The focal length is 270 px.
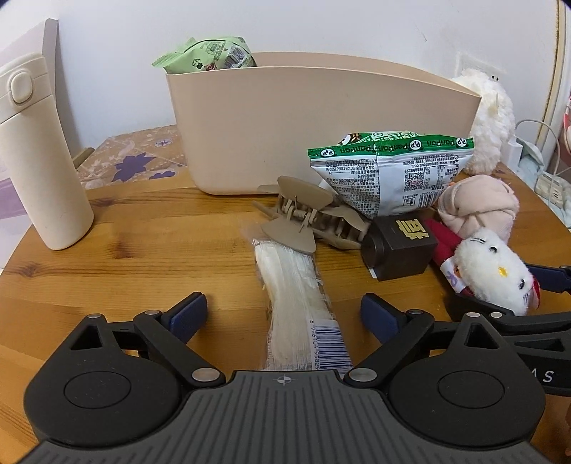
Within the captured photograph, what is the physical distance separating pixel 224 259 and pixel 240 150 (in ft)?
0.279

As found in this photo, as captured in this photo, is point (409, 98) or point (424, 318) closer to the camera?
point (424, 318)

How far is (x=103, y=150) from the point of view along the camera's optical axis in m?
0.356

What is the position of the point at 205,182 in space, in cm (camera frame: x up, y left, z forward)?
(4.7, 7.1, 22.5)

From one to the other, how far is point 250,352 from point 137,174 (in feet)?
0.857

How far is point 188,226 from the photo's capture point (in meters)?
0.212

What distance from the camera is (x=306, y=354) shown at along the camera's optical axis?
117mm

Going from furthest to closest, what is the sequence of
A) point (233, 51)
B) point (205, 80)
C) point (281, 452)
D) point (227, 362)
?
point (233, 51), point (205, 80), point (227, 362), point (281, 452)

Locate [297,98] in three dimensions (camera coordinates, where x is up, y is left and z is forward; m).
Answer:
(0.094, -0.009, 0.167)

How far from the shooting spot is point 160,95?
1.264 ft

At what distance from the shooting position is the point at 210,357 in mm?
131

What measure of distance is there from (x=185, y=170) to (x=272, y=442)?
294 mm

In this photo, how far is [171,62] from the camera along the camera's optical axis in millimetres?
158

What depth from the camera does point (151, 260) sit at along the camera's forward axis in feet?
0.601

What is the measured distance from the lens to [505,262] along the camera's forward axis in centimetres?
11.8

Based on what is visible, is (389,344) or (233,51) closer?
(389,344)

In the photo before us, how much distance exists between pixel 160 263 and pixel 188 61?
0.159m
